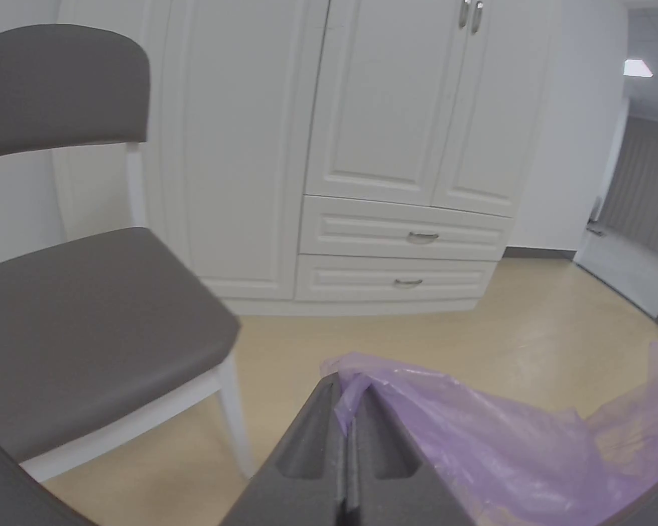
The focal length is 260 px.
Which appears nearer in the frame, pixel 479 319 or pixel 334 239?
pixel 334 239

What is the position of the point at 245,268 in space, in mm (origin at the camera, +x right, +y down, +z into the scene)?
(-262, 19, 800)

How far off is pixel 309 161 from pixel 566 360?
123.6 centimetres

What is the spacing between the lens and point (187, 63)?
19.32 inches

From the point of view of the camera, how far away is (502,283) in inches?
51.87

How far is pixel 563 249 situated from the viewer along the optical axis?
1.740m

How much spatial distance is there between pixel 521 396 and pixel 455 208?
0.661 meters

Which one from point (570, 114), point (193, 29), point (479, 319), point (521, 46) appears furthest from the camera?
point (570, 114)

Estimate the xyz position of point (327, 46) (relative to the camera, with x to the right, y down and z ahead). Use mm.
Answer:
(-9, -532, 518)

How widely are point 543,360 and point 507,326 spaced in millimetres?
220

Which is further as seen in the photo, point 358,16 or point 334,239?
point 334,239

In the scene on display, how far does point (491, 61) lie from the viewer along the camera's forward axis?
1.828 feet

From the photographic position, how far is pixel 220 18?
0.447 m

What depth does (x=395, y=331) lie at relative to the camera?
0.921m

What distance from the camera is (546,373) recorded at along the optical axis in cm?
74.0

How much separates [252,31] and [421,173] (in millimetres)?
602

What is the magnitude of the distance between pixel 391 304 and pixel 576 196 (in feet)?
6.178

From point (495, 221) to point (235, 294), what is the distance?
0.952m

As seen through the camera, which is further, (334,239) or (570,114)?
(570,114)

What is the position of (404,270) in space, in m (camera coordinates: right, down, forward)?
(0.262, 0.027, 0.887)

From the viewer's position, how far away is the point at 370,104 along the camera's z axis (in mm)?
605

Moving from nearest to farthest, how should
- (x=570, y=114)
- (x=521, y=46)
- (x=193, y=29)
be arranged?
1. (x=193, y=29)
2. (x=521, y=46)
3. (x=570, y=114)

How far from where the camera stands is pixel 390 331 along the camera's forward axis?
91.9 cm
